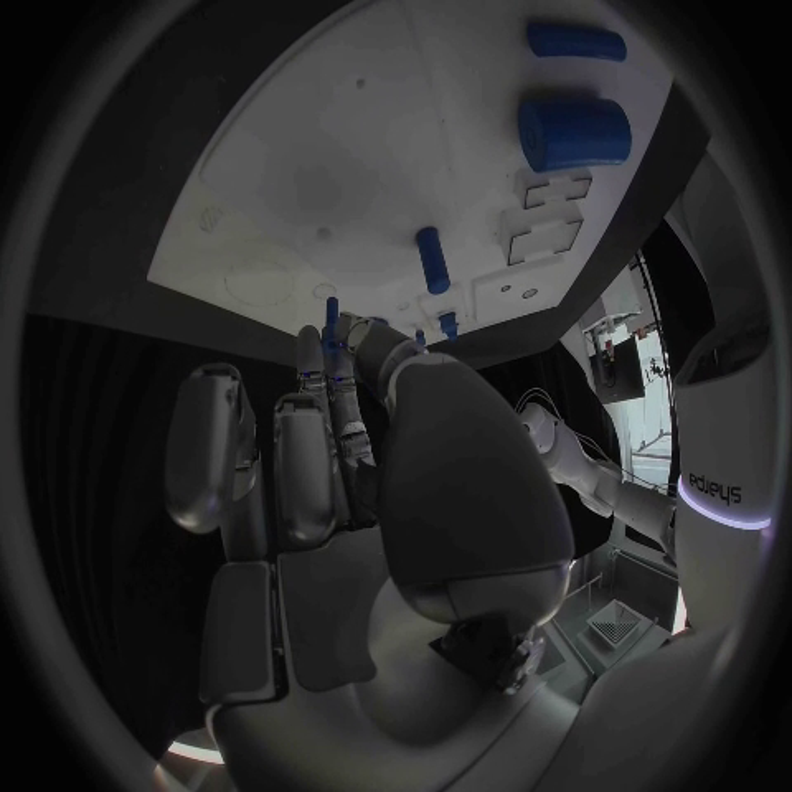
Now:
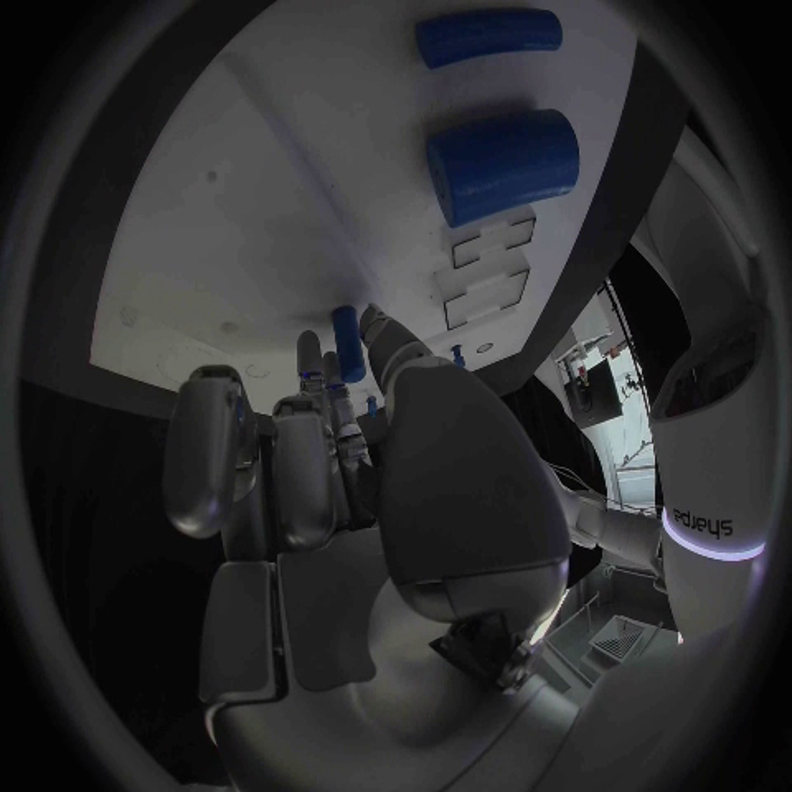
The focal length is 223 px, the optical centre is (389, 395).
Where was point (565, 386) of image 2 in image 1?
[590, 358]
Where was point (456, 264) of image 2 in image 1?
[526, 205]
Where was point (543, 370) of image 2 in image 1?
[569, 337]
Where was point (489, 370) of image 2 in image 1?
[528, 320]
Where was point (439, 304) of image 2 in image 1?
[502, 240]
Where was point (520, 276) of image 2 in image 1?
[575, 225]
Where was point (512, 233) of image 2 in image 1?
[572, 187]
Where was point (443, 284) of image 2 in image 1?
[510, 222]
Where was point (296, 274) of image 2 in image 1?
[399, 189]
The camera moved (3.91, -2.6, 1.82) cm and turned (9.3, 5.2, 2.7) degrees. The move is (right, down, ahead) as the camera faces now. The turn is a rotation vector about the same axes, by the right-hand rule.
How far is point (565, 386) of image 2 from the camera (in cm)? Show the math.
Same point in image 1: (590, 358)
Lens distortion: too large to triangulate
Depth by eye ≈ 149.7 cm
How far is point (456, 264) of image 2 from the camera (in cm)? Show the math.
Same point in image 1: (526, 205)
Lens distortion: too large to triangulate
Depth by eye ≈ 12.6 cm
